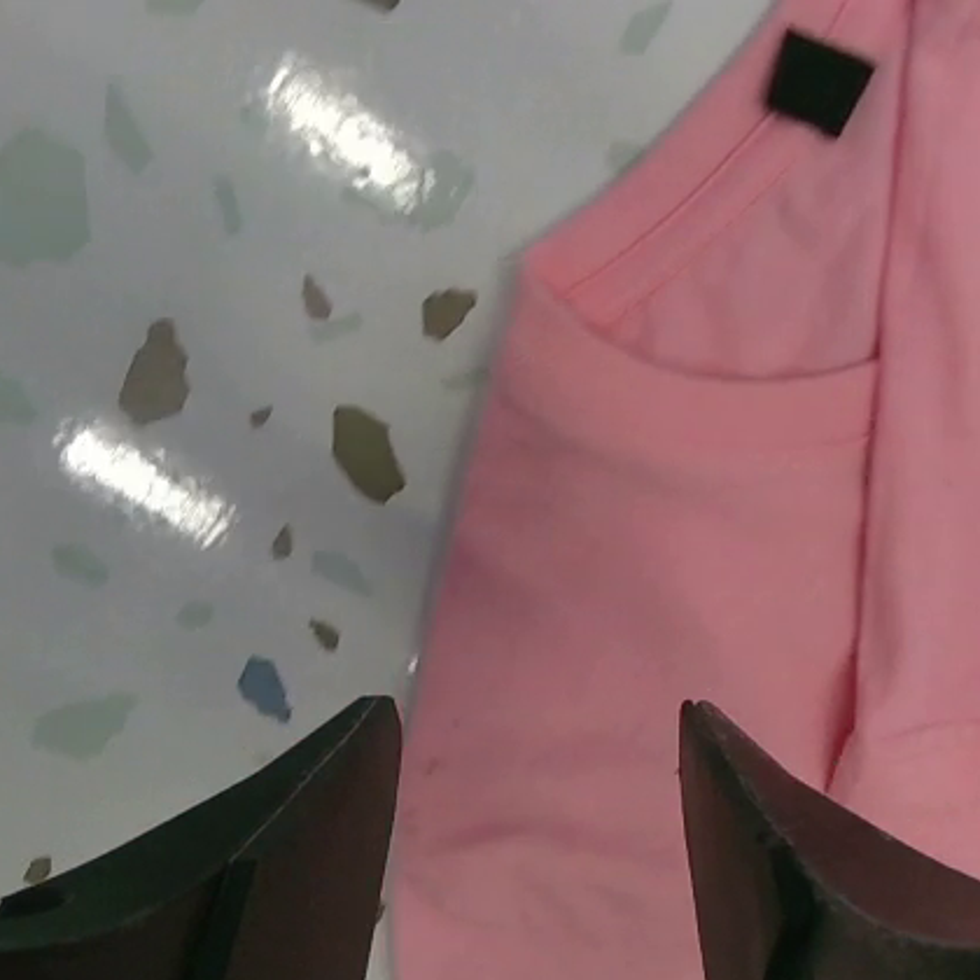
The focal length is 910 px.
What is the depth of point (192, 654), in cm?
19.1
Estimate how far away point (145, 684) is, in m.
0.19
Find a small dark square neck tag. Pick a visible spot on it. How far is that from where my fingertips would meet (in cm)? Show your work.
Where the fingertips would meet: pixel (536, 718), depth ≈ 14.8 cm
Small dark square neck tag: pixel (817, 82), depth ≈ 18.4 cm
Ahead = object depth - fingertip depth = 18.4 - 14.8 = 3.6 cm
Right of the fingertips ≈ 5.5 cm
Down from the fingertips ≈ -12.3 cm
Total distance = √(ahead² + right² + down²) = √(3.6² + 5.5² + (-12.3)²) = 13.9 cm
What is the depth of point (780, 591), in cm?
21.2
